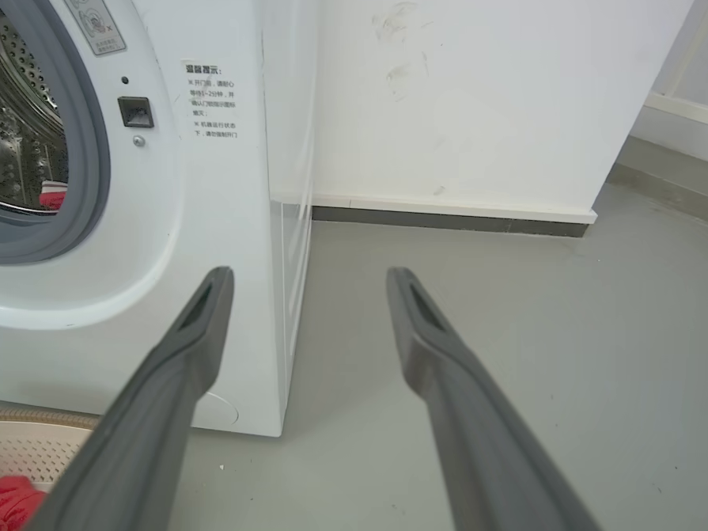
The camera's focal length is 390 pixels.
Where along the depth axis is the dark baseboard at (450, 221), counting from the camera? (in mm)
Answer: Around 996mm.
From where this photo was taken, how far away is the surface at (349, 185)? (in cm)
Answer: Around 94.3cm.
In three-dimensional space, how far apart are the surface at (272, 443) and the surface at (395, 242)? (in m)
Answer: Around 0.550m.
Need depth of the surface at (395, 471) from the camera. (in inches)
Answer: Around 22.1in.
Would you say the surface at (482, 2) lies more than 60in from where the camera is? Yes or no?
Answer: No.
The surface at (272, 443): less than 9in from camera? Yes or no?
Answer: No.
